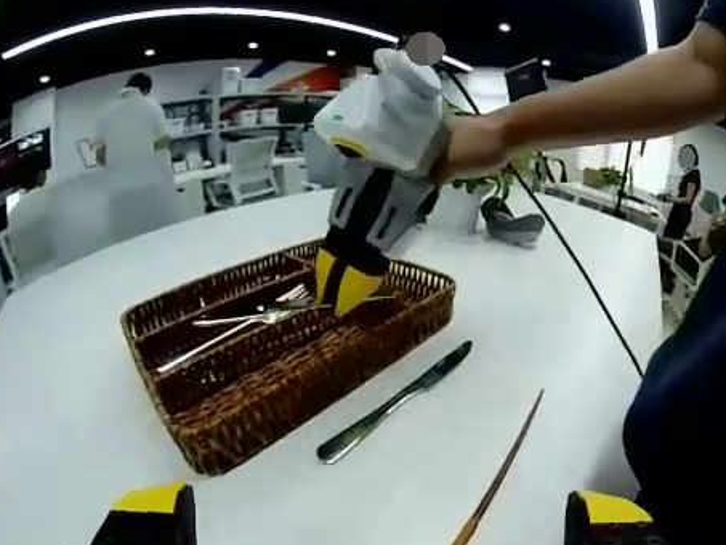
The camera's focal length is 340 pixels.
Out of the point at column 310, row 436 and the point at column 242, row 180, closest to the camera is the point at column 310, row 436.
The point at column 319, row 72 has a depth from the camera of 467 centimetres.
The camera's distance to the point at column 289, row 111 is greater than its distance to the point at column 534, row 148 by 400 centimetres.
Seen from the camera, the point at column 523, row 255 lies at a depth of 66 centimetres.
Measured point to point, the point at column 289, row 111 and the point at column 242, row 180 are 225 centimetres apart.
